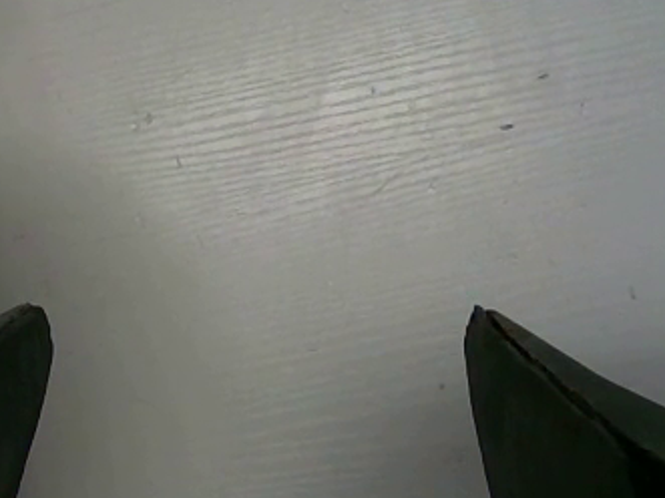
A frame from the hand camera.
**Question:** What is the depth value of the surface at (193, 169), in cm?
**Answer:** 31.1

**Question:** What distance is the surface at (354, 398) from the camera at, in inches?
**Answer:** 11.9

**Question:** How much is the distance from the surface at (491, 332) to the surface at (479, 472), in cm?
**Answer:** 17.4

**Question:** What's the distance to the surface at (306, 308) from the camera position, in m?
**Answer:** 0.304

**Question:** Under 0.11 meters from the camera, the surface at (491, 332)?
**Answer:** nope

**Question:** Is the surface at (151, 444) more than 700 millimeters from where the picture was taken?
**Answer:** nope

